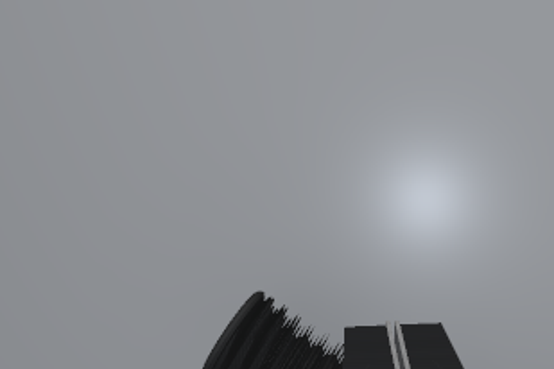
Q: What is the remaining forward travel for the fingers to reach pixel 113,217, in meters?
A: 0.048 meters
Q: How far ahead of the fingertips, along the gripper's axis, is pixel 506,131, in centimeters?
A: 3.9 centimeters
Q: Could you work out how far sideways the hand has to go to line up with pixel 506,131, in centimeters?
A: 2.8 centimeters right
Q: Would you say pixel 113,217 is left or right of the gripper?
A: left
